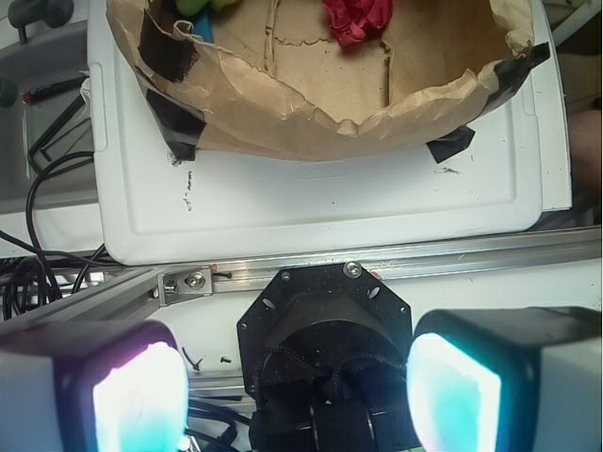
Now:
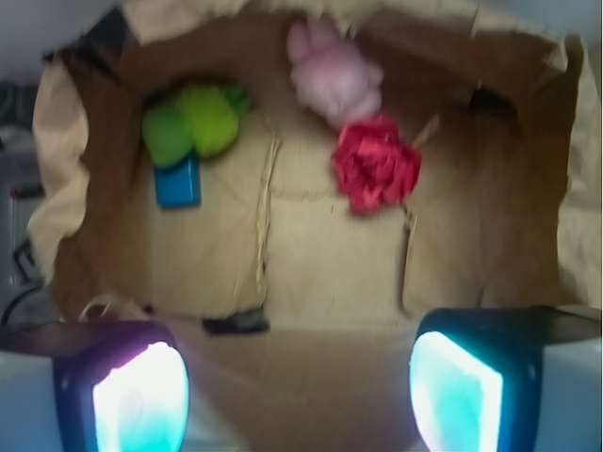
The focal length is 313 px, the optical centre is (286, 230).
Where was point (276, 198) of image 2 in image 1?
[279, 44]
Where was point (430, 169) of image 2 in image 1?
[400, 13]
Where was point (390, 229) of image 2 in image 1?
[374, 64]
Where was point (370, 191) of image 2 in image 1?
[356, 24]
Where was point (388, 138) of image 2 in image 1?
out of view
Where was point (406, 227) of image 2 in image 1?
[386, 60]
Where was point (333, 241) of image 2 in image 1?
[328, 77]
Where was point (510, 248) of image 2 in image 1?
[467, 65]
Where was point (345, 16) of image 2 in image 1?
out of view
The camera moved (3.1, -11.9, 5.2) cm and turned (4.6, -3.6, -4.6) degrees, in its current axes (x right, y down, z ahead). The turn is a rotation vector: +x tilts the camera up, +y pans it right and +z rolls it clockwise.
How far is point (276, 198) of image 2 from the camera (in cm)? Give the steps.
Match in image 1: (279, 44)
Lens distortion: small
Without the rotation = (279, 44) rotated by (-4.6, 3.6, 4.6) degrees = (312, 77)
Parallax in y = 77 - 198 = -121 px
Pixels from centre = 77 - 230 = -153 px
Depth = (focal length · move down - pixels from centre · move ahead) / parallax = (313 · (-11.9) - (-153) · 5.2) / (-121) = (-3724.7 - (-795.6)) / (-121) = -2929.1 / (-121) = 24.2 cm
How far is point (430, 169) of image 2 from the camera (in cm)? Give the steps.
Match in image 1: (400, 13)
Lens distortion: too large to triangulate
Depth by eye ≈ 22.0 cm
